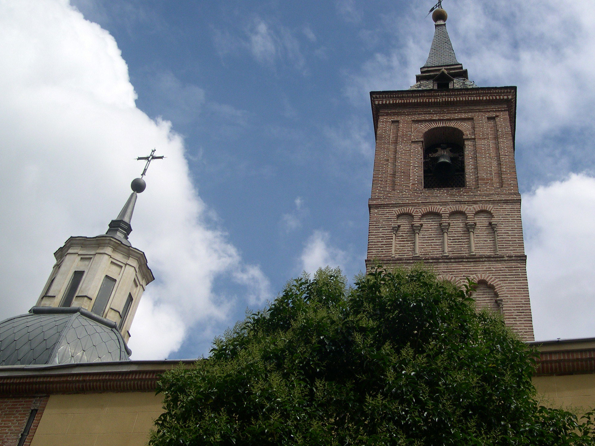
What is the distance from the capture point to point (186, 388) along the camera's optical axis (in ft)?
25.1

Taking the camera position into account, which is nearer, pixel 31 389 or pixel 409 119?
pixel 31 389

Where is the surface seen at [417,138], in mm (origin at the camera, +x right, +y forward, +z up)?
(3433, 19194, 2423)

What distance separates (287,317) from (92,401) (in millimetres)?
4786

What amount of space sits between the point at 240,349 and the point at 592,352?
16.9 ft

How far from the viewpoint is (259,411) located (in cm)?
713

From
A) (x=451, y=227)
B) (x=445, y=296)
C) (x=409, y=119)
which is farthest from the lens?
(x=409, y=119)

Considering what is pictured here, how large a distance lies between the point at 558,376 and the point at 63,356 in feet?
46.9

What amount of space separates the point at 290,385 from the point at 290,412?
0.49 m

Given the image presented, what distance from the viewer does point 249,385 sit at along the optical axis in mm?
7348

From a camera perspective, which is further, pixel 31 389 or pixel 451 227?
pixel 451 227

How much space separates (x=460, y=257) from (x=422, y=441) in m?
9.14

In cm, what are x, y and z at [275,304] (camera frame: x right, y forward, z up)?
(-29, 891, -107)

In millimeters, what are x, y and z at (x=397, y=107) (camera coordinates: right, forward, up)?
(3003, 20152, 3451)

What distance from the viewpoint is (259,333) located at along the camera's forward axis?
849cm

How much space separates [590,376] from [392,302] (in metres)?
3.72

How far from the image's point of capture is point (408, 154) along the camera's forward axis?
1863cm

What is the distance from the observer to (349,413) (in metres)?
7.25

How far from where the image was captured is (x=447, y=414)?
693 cm

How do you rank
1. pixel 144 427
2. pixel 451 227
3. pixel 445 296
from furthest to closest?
pixel 451 227 → pixel 144 427 → pixel 445 296

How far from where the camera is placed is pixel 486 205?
54.3ft

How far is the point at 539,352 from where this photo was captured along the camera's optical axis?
8742 mm

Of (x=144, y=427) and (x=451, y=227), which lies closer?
(x=144, y=427)
